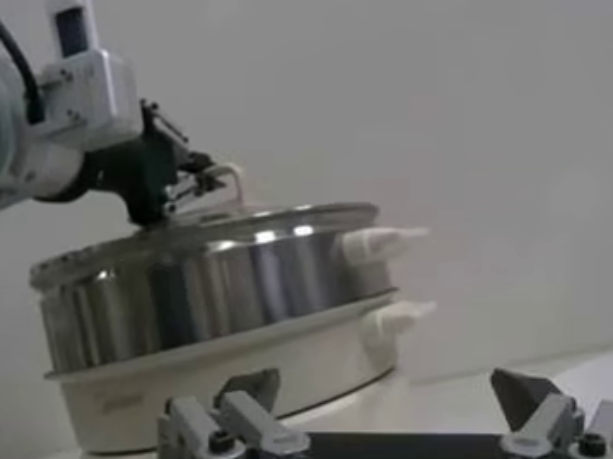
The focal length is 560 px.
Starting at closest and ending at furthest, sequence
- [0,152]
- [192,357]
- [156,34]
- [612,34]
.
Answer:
1. [0,152]
2. [192,357]
3. [612,34]
4. [156,34]

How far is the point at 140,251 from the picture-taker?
0.382 meters

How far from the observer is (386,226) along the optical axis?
787 millimetres

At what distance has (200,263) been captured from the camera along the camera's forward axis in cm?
37.7

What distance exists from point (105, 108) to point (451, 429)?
1.404 feet

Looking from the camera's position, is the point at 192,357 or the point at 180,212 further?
the point at 180,212

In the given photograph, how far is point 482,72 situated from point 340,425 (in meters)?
0.541

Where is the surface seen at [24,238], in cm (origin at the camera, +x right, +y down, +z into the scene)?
(-46.8, 1.6, 98.3)

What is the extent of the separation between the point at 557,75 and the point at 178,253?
22.84 inches

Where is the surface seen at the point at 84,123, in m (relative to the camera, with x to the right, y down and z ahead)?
(-0.107, -0.051, 0.286)

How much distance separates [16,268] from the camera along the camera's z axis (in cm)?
98.8

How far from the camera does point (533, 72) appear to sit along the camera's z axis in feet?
2.385

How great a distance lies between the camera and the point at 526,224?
72.7 centimetres

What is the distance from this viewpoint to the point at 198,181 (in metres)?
0.497

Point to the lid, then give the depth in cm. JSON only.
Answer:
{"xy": [219, 227], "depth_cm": 38.5}

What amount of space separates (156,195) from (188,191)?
0.127 ft

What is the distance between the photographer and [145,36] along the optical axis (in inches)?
35.90
